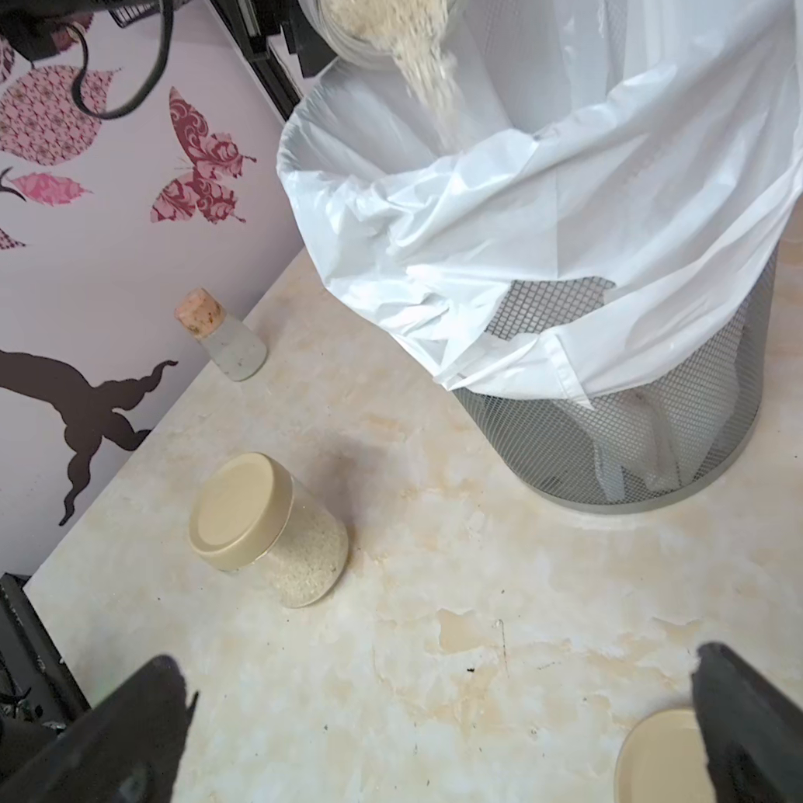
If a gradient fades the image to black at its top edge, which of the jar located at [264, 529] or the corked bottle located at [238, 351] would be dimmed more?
the corked bottle
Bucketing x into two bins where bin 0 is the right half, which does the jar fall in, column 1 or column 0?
column 1
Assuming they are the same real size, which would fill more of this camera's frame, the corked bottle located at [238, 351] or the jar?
the jar
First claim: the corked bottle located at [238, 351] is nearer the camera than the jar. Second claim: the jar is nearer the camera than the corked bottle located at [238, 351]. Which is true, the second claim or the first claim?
the second claim
